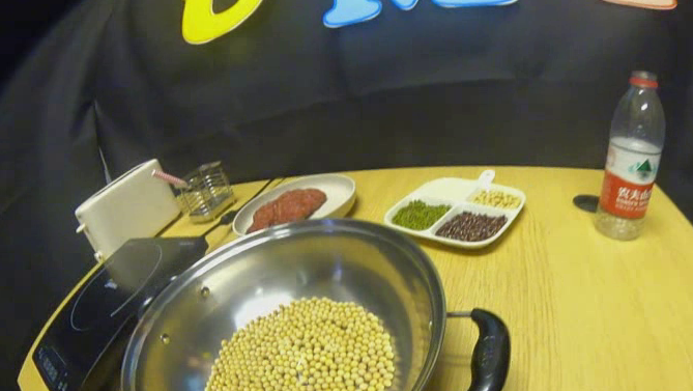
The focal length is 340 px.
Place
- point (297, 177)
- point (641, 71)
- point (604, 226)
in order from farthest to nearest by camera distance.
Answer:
point (297, 177) → point (641, 71) → point (604, 226)

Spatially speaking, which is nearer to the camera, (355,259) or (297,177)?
(355,259)

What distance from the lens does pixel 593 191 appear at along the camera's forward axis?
1.329ft

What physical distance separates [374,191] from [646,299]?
1.482ft

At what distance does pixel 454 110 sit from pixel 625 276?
17.05 inches

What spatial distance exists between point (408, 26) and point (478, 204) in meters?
0.400

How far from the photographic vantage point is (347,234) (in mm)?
308

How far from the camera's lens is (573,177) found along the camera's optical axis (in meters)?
0.465

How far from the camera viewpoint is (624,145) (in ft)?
0.832

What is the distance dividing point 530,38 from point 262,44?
533 mm

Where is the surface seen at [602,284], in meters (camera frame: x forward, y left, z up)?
(0.231, -0.236, -0.085)

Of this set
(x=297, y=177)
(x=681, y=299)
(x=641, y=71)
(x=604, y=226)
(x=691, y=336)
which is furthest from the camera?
(x=297, y=177)

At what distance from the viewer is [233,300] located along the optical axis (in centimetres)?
31.4

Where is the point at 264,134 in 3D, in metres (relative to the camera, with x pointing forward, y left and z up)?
(0.763, 0.198, 0.167)

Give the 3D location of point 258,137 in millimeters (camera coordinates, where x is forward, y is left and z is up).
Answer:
(773, 215, 162)

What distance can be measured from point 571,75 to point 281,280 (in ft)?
1.843

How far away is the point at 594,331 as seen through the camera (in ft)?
0.618

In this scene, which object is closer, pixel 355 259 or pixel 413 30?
pixel 355 259

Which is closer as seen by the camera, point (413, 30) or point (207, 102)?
point (413, 30)

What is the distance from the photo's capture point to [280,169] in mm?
787

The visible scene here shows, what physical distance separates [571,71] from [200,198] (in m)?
0.734

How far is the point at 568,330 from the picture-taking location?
0.656 feet

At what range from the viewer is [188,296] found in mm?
298
